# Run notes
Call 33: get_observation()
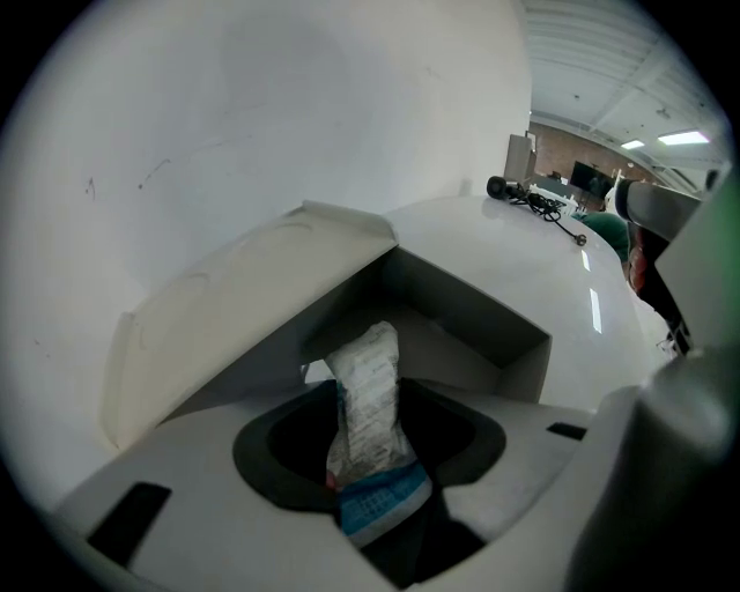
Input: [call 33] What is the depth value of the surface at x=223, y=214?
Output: 16.4 cm
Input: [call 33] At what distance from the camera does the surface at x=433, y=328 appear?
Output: 15.1 cm
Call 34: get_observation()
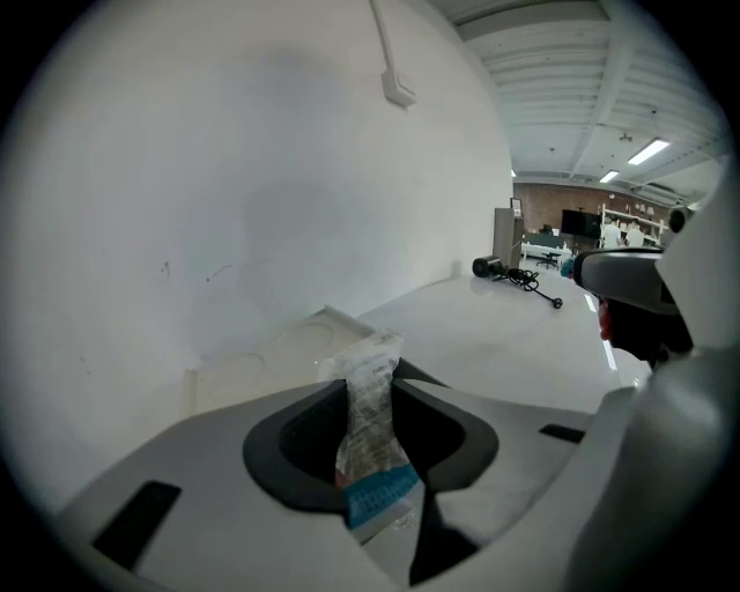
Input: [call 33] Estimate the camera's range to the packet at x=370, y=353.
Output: 10.3 cm
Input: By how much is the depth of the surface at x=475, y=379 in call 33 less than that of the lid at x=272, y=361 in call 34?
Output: 8.4 cm
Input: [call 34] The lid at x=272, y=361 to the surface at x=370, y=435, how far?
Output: 17.2 cm
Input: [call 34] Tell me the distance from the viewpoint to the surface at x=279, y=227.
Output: 25.9 cm
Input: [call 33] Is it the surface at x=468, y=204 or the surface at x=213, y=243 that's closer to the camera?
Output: The surface at x=213, y=243
